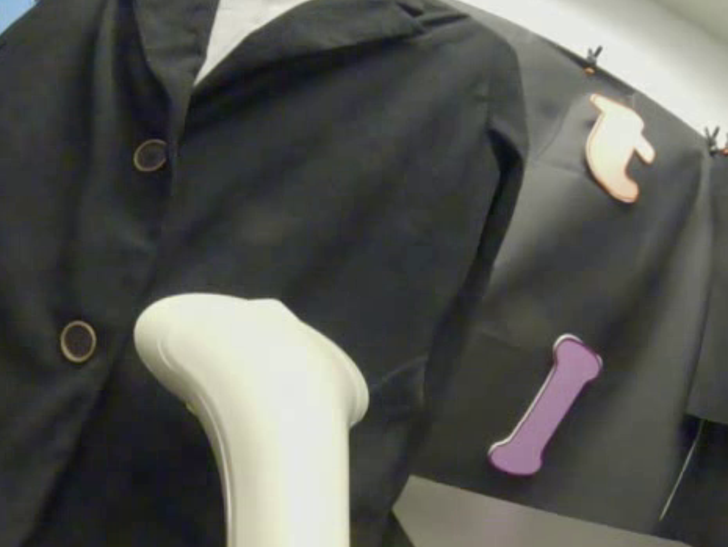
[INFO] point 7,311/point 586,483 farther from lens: point 586,483
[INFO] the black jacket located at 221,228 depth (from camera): 27cm
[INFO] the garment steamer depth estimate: 10cm
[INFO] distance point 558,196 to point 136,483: 90cm
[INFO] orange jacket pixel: not in view
